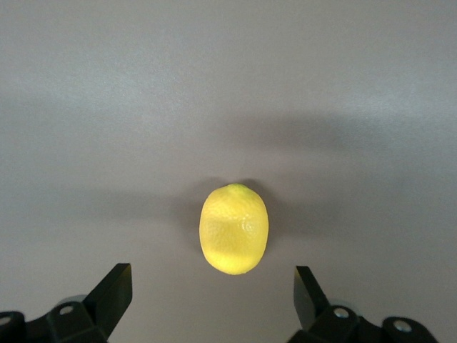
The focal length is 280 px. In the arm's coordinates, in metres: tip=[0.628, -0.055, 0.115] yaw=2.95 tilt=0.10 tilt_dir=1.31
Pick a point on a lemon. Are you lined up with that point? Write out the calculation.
Lemon: pixel (233, 219)
Going straight down, the gripper lands at: (218, 235)
Offset right in the image ~ 0.013 m
Offset up in the image ~ 0.013 m
Image right, in the arm's axes = (cos(yaw), sin(yaw)) = (cos(2.95), sin(2.95)) = (-0.982, 0.190)
Image up, in the arm's axes = (-sin(yaw), cos(yaw)) = (-0.190, -0.982)
Move = offset right * image right + offset up * image up = 0.013 * (-0.982, 0.190) + 0.013 * (-0.190, -0.982) = (-0.015, -0.010) m
Goal = tip + move = (0.628, -0.055) + (-0.015, -0.010) = (0.613, -0.065) m
Length of the move = sqrt((-0.015)**2 + (-0.010)**2) = 0.018 m
Lined up (within 0.02 m)? 0.018 < 0.02, so yes
